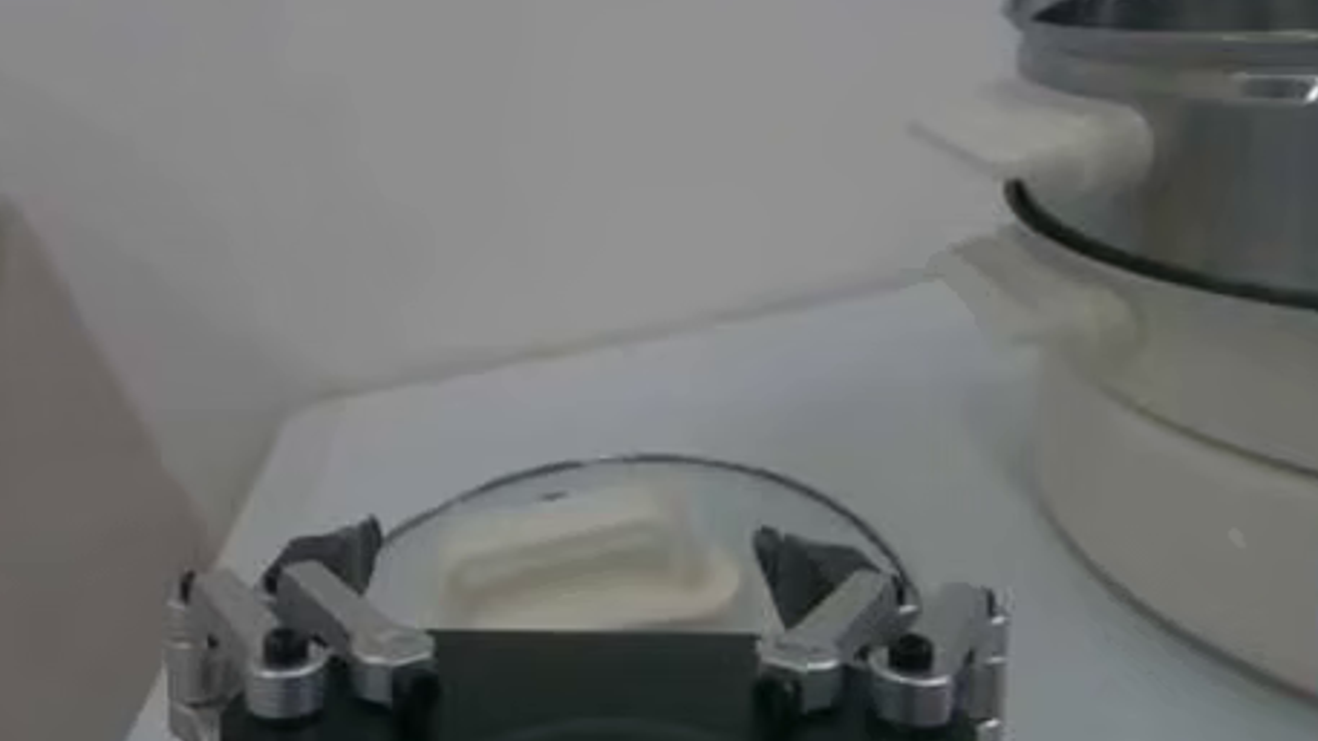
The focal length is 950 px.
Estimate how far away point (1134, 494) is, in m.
0.34
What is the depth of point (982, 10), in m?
0.59
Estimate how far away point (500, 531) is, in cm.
36.8
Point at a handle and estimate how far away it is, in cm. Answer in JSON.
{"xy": [1059, 142], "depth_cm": 28.6}
